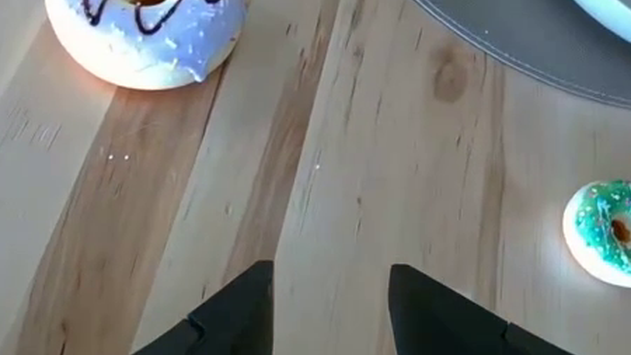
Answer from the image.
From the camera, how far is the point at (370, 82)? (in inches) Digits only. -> 9.5
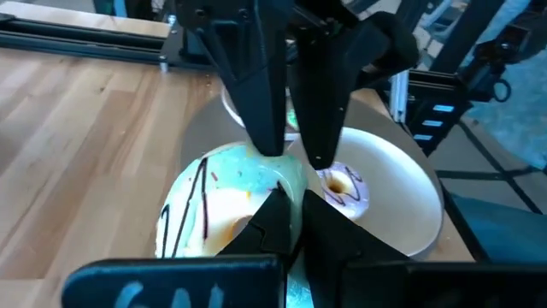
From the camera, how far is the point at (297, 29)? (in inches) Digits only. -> 6.3
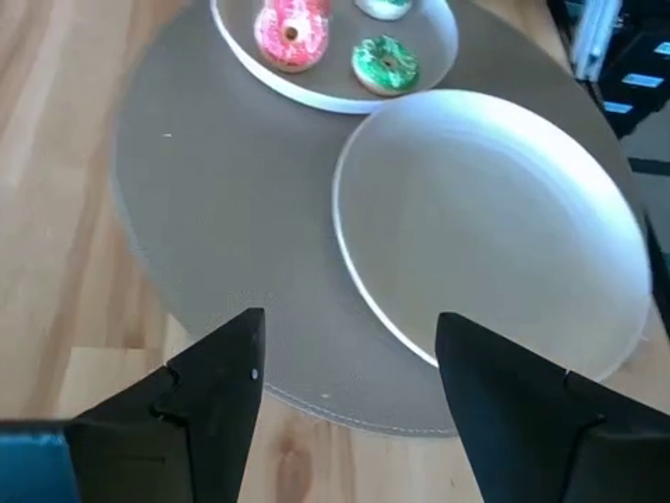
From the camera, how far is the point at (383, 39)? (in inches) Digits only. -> 13.8
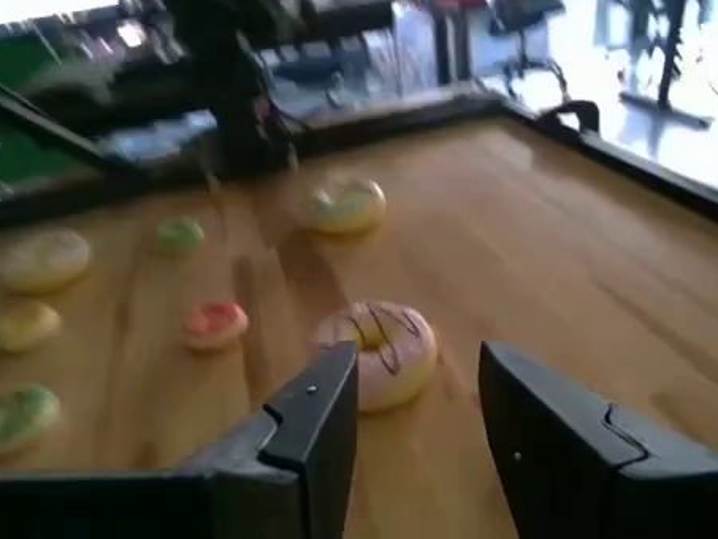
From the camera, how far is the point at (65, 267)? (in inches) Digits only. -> 19.2
